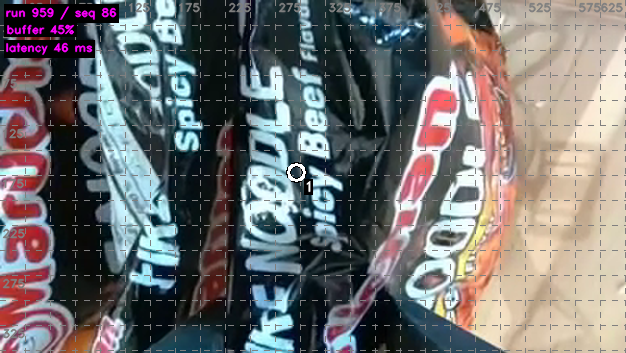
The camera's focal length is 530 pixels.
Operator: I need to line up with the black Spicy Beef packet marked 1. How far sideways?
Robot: The lateral move that lines the hand up with the black Spicy Beef packet marked 1 is 0.4cm to the left.
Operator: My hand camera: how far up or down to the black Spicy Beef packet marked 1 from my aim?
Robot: In the gripper's frame, the black Spicy Beef packet marked 1 sits relative to its pointing line, up or down, at 3.6cm up.
